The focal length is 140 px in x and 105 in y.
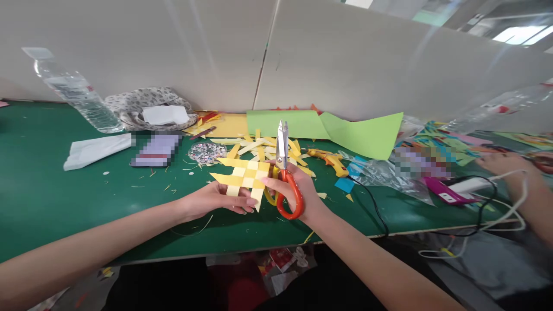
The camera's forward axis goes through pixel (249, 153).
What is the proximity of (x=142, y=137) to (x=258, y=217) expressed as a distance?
0.397m

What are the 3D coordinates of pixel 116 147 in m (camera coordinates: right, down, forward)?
(-0.342, -0.021, 0.349)

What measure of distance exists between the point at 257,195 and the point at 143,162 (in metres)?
0.291

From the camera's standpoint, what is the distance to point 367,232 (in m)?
0.263

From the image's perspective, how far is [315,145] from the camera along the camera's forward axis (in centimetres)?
46.9

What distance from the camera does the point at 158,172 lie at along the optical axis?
1.023ft

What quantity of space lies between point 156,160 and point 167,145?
61mm

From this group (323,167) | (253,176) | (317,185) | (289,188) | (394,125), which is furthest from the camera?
(394,125)

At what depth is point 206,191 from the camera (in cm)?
21.6

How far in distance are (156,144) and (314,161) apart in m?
0.452

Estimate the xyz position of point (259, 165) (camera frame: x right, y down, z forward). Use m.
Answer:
(0.018, 0.024, 0.227)

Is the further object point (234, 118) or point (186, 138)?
point (234, 118)

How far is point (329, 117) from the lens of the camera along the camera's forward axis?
568 mm

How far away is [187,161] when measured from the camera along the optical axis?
34.4 centimetres

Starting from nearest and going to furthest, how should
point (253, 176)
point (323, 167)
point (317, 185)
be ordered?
point (253, 176), point (317, 185), point (323, 167)

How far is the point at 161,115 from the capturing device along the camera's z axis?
0.414m

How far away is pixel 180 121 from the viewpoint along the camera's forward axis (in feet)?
1.415

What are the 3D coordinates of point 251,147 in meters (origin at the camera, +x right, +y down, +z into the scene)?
(0.007, -0.026, 0.403)

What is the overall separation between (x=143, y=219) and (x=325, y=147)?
515 millimetres

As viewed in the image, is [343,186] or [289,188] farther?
[343,186]

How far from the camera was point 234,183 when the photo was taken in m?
0.226

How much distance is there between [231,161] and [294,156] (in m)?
0.229

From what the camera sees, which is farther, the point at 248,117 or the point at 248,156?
the point at 248,117
